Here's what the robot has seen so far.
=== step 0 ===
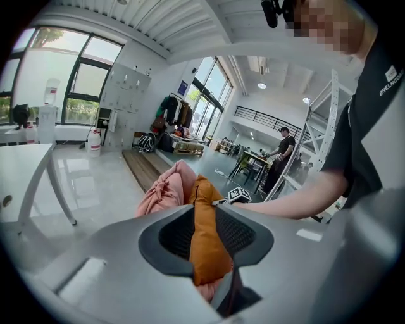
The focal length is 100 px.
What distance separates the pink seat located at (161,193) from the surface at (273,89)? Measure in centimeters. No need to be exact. 801 centimetres
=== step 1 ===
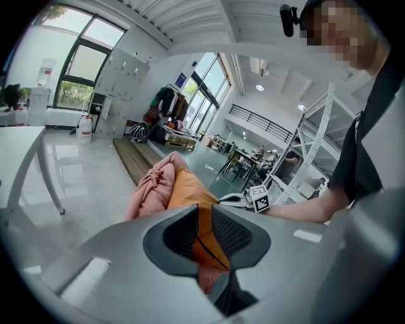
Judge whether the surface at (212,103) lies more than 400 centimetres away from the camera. yes
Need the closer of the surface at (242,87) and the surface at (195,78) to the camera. the surface at (195,78)
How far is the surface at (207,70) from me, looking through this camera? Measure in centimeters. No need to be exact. 338 centimetres
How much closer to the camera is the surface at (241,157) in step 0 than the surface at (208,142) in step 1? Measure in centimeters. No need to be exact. 324 centimetres
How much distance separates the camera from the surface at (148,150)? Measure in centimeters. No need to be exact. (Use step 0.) 198 centimetres
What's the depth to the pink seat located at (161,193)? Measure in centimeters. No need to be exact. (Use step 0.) 31 centimetres
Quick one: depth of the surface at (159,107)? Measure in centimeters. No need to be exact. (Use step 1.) 230 centimetres
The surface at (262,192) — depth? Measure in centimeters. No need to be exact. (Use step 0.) 210 centimetres
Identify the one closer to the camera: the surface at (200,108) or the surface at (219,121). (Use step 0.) the surface at (200,108)
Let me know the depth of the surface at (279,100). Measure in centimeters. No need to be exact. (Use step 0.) 462 centimetres
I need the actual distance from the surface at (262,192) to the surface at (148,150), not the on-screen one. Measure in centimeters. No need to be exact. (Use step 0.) 292 centimetres
